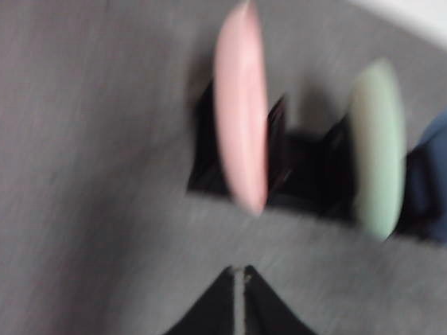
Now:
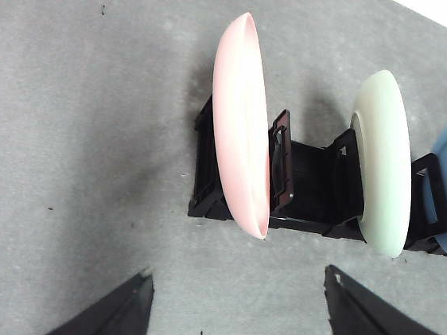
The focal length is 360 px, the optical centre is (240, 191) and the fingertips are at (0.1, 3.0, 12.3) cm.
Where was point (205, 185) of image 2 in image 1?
[205, 159]
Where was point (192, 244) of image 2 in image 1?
[190, 218]
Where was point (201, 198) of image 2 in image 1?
[201, 172]
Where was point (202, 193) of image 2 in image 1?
[202, 168]
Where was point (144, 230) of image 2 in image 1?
[144, 204]
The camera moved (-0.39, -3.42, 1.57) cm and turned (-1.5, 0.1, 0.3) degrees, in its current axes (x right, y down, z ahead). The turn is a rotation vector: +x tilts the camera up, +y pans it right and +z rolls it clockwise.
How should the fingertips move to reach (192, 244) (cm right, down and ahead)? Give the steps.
In image 1: (190, 218)
Lens distortion: small
With the camera's turn undone = (190, 218) rotated by (1.5, -0.1, -0.3) degrees = (190, 209)
Parallax in y = 209 - 244 = -35 px
Pixels from centre = 209 - 191 = 18 px
Depth = (focal length * move down - pixels from centre * move ahead) / parallax = (360 * (-3.42) - 18 * 1.57) / (-35) = (-1231.2 - 28.26) / (-35) = -1259.46 / (-35) = 36.0 cm
Right of the camera = (x - centre x) * depth / focal length = (192 - 240) * 36.0 / 360 = -4.8 cm
Down from the camera = (y - centre y) * depth / focal length = (244 - 191) * 36.0 / 360 = 5.3 cm
From the fingertips = (right, down, depth) - fingertips = (-4.8, 5.3, 36.0) - (0.1, 3.0, 12.3) = (-4.9, 2.3, 23.7) cm
Between the fingers? no
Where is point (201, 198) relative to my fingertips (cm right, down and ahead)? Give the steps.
In image 1: (201, 172)
Lens distortion: small
With the camera's turn undone = (201, 172) rotated by (1.5, -0.1, -0.3) degrees = (200, 163)
Parallax in y = 163 - 198 = -35 px
Pixels from centre = 163 - 191 = -28 px
Depth = (focal length * move down - pixels from centre * move ahead) / parallax = (360 * (-3.42) - (-28) * 1.57) / (-35) = (-1231.2 - (-43.96)) / (-35) = -1187.24 / (-35) = 33.9 cm
Right of the camera = (x - centre x) * depth / focal length = (201 - 240) * 33.9 / 360 = -3.7 cm
Down from the camera = (y - centre y) * depth / focal length = (198 - 191) * 33.9 / 360 = 0.7 cm
From the fingertips = (right, down, depth) - fingertips = (-3.7, 0.7, 33.9) - (0.1, 3.0, 12.3) = (-3.8, -2.3, 21.6) cm
Between the fingers? no
